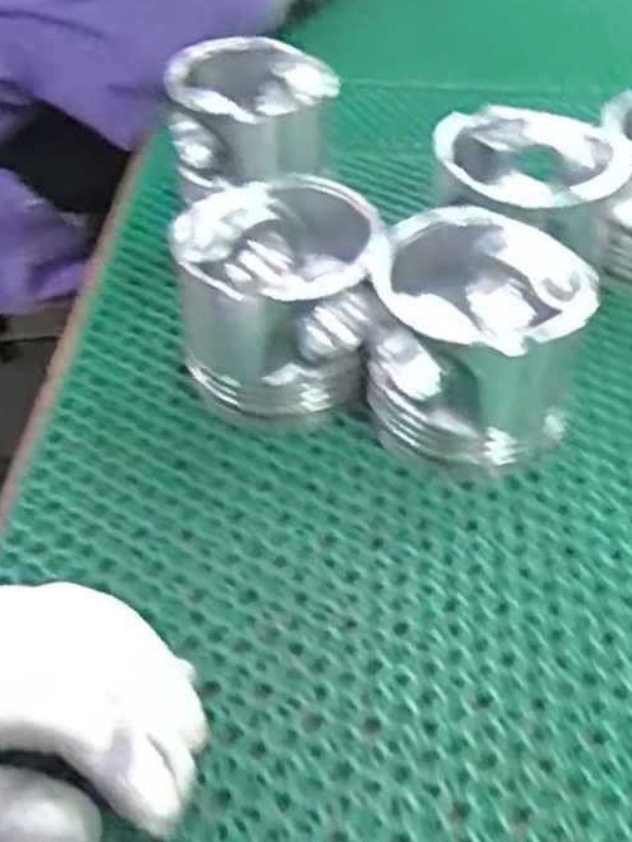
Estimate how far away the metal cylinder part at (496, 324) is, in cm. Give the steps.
Edges: (479, 207), (479, 476)
Real span ≈ 12.6 cm
Span in the image = 476 - 207 = 269 px
Focal length ≈ 950 px
Depth = focal length × real span / span in the image = 950 × 12.6 / 269 = 44.5 cm
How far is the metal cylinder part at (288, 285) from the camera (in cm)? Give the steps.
Edges: (290, 176), (290, 424)
Real span ≈ 12.3 cm
Span in the image = 424 - 176 = 248 px
Depth = focal length × real span / span in the image = 950 × 12.3 / 248 = 47.1 cm
